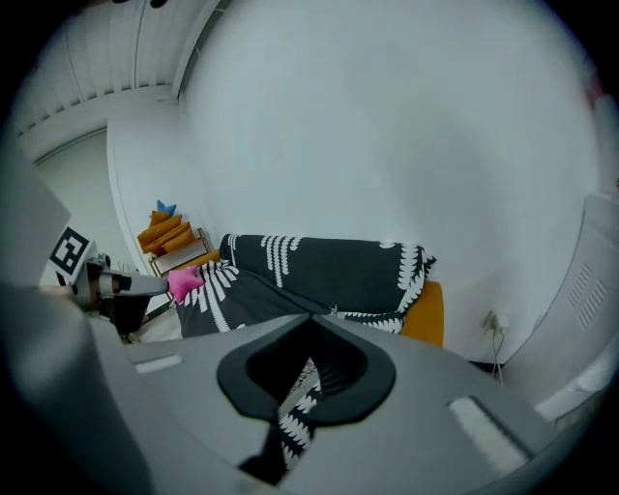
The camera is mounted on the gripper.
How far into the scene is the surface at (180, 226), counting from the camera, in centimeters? The surface at (180, 226) sits about 130.2 centimeters away.
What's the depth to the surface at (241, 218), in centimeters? About 85.2 centimeters.
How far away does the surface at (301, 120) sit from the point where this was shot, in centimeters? Maybe 43.6 centimeters.
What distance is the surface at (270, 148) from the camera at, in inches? The surface at (270, 148) sits about 21.7 inches away.
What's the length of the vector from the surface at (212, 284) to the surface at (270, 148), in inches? ~37.7 inches
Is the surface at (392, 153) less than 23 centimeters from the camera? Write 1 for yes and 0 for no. 0
